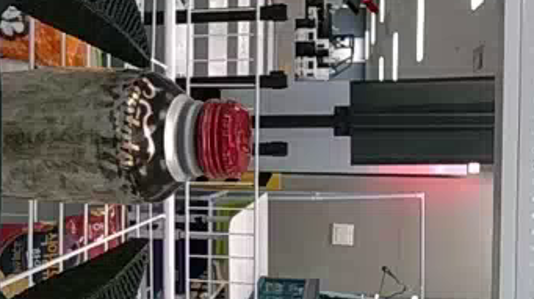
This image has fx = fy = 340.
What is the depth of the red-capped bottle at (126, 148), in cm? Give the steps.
Physical span ≈ 5.8 cm
Edges: (126, 71), (126, 202)
Apparent span = 202 − 71 = 131 px
Depth = focal length × physical span / apparent span = 340 × 5.8 / 131 = 15.1 cm
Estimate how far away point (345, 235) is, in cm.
200.0
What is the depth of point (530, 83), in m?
0.323
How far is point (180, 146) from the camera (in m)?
0.149
